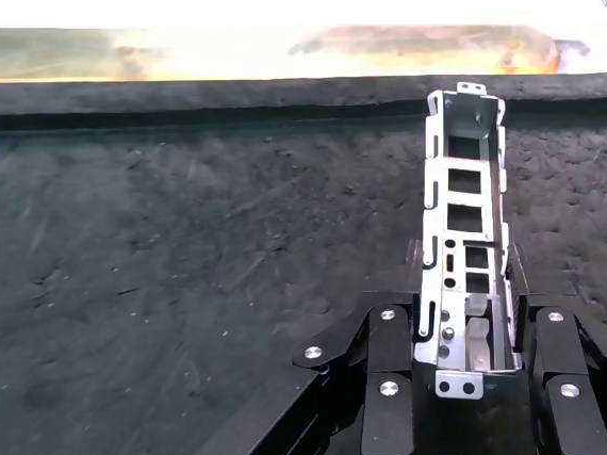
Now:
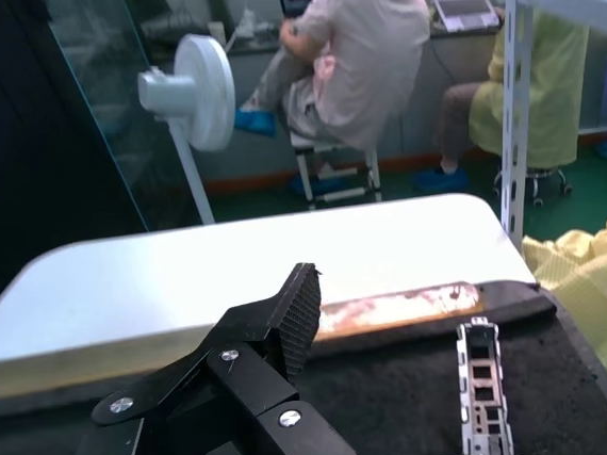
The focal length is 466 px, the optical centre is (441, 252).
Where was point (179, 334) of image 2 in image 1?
[24, 35]
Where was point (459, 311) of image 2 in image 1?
[517, 70]
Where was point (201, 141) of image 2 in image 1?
out of view
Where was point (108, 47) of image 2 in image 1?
out of view
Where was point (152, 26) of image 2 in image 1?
out of view
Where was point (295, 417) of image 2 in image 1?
on the gripper
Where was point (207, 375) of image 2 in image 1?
on the gripper
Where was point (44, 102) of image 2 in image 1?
out of view
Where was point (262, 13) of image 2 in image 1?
out of view
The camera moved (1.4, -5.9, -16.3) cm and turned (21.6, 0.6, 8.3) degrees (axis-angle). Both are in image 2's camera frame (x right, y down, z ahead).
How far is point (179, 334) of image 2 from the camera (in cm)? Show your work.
In image 1: (24, 35)
Lens distortion: small
Corrected for the turn = (24, 35) rotated by (-21.6, -0.6, -8.3) degrees = (33, 280)
Shift in x = 33 − 179 = -146 px
Pixels from centre = 33 − 441 = -408 px
Depth = (focal length × move right − pixels from centre × move ahead) / shift = (466 × 1.4 − (-408) × (-16.3)) / (-146) = (652.4 − 6650.4) / (-146) = -5998 / (-146) = 41.1 cm
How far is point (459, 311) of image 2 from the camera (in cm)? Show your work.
In image 1: (517, 70)
Lens distortion: small
Corrected for the turn = (517, 70) rotated by (-21.6, -0.6, -8.3) degrees = (494, 246)
Shift in y = 246 − 311 = -65 px
Pixels from centre = 246 − 252 = -6 px
Depth = (focal length × move down − pixels from centre × move ahead) / shift = (466 × (-5.9) − (-6) × (-16.3)) / (-65) = (-2749.4 − 97.8) / (-65) = -2847.2 / (-65) = 43.8 cm
